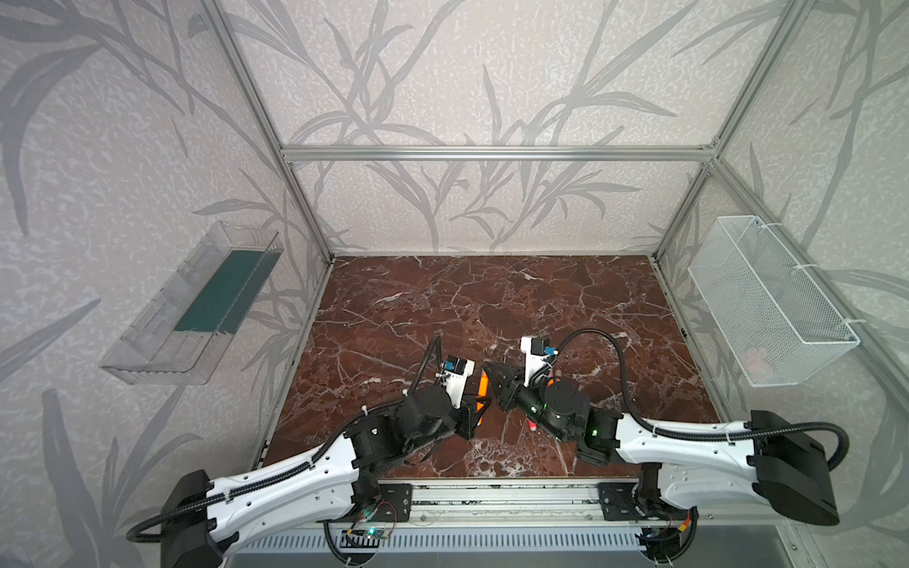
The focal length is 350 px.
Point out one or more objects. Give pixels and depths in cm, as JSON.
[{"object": "white wire mesh basket", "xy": [771, 334], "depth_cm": 78.5}, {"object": "aluminium base rail", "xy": [568, 502], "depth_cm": 76.7}]
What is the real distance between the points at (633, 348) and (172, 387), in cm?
107.8
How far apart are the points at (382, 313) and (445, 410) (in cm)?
59.6
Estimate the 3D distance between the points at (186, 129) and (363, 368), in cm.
65.6
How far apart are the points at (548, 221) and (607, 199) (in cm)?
19.9
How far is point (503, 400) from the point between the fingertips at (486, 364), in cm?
9.5
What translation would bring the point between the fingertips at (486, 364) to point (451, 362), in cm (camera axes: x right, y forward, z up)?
-6.7, -7.0, 2.0
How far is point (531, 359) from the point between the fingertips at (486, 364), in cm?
11.2
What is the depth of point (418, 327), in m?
1.051
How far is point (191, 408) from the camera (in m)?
0.698
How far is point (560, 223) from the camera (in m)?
1.192
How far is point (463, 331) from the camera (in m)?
1.038
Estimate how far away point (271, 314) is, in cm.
96.6
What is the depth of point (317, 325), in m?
1.051
